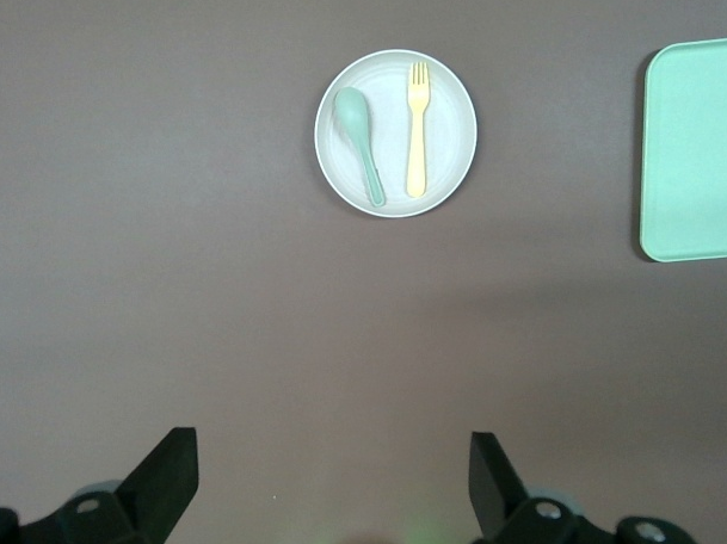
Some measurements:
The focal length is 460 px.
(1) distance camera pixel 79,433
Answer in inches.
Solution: Around 27 in.
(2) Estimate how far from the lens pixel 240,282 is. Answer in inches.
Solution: Around 25 in.
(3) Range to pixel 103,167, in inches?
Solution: Around 24 in.
